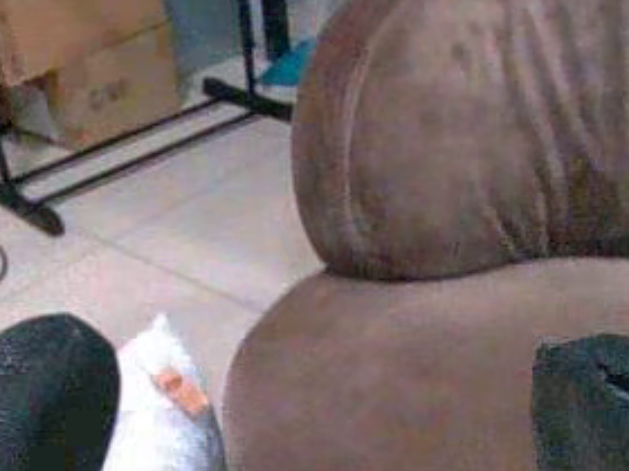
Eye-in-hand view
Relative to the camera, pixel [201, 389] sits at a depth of 79.6 cm.
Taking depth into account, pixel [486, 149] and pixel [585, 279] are 15.0 cm apart.
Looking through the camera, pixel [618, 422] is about 8.1 cm away.
